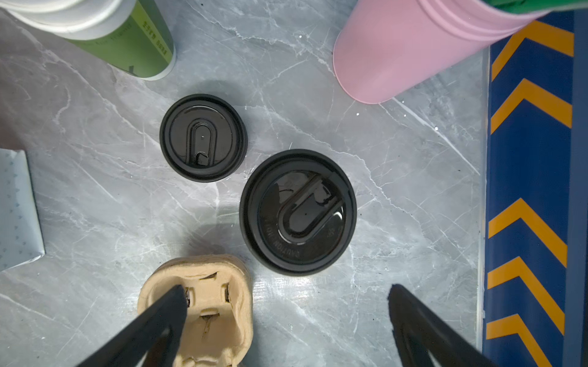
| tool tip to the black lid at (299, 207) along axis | 0.056 meters. |
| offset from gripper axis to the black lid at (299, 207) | 0.007 meters to the right and 0.008 meters up. |
